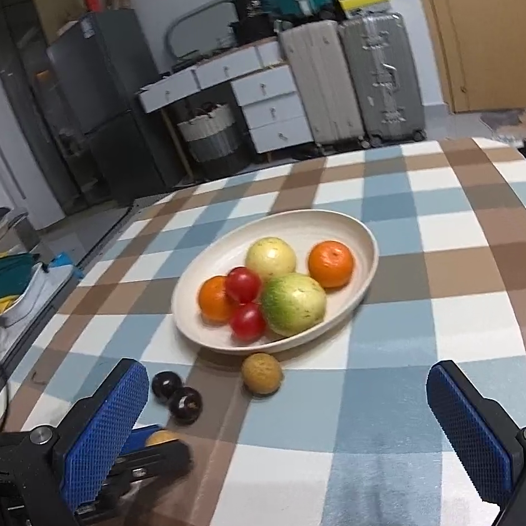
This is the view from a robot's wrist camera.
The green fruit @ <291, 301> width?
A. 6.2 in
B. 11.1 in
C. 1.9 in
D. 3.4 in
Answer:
C
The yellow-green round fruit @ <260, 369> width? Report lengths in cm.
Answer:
2.8 cm
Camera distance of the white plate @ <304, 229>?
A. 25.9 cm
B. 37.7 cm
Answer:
B
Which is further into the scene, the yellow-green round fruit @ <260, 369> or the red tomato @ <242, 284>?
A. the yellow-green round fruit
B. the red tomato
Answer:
B
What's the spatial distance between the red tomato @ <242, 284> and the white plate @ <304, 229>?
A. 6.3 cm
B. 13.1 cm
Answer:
B
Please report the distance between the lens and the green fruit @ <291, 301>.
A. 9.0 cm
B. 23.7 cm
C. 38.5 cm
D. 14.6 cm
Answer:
B
